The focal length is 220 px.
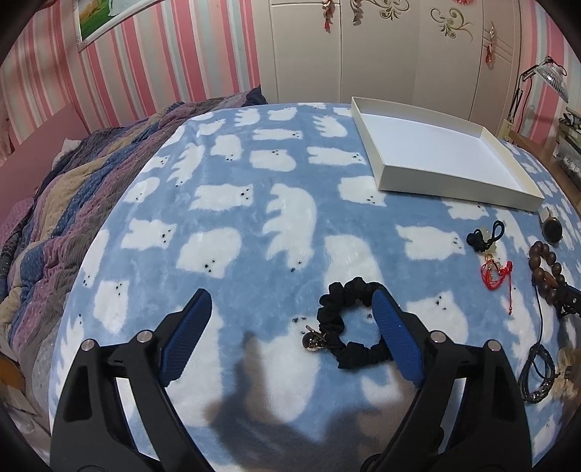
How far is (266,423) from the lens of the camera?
0.102m

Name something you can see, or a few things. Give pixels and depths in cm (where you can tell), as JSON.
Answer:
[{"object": "metal charm", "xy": [313, 341], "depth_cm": 13.0}, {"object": "white empty box", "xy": [441, 151], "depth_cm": 29.1}, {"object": "striped quilt", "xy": [65, 211]}]

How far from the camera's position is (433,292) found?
15.2 cm

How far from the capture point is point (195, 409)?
0.105 meters

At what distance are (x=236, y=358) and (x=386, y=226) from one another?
0.170 metres

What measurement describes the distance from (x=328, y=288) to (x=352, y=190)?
0.384ft

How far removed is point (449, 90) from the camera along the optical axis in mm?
790

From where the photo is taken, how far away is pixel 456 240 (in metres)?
0.182

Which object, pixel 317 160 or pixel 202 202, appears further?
pixel 317 160

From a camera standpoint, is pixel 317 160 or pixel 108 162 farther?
pixel 108 162

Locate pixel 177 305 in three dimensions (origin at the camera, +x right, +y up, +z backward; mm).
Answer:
(-89, -58, -155)

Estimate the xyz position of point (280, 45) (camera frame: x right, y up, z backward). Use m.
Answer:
(-0.045, 0.862, -0.771)

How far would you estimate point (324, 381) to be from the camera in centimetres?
11.9

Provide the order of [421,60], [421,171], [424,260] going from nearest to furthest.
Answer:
1. [424,260]
2. [421,171]
3. [421,60]

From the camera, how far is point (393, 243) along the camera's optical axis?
185 millimetres

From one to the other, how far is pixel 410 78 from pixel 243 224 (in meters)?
1.172

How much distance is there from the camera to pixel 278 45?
0.771 metres

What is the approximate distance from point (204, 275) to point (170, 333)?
107 millimetres
